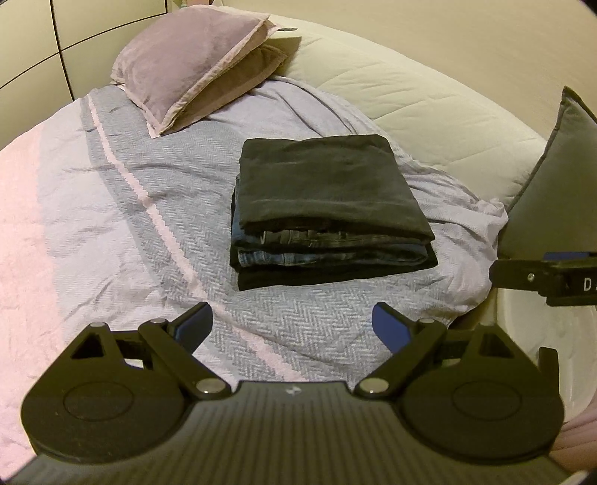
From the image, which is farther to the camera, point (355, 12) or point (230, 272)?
point (355, 12)

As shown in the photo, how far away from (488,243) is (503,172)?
0.165 metres

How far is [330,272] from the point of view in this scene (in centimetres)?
43.5

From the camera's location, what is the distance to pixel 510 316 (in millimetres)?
419

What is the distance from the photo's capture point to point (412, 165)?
568 mm

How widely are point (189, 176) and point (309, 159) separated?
27.6 centimetres

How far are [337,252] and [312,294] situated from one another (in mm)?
73

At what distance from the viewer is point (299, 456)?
4.0 cm

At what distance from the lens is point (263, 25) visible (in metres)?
0.625

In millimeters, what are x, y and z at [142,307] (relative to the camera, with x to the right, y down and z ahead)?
(-244, 108, 388)

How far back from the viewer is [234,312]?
15.03 inches

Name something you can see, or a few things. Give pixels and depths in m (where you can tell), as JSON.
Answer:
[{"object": "padded headboard", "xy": [429, 101], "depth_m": 0.534}, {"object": "mauve pillows", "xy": [194, 63], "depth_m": 0.628}, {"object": "grey cushion", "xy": [552, 194]}]

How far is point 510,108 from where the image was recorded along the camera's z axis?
1.522ft

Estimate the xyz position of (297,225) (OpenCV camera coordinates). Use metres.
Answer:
(0.004, -0.020, 0.395)

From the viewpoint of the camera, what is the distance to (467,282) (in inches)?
17.07

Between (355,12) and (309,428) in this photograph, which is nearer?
(309,428)

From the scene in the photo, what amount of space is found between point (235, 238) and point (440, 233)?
14.75 inches
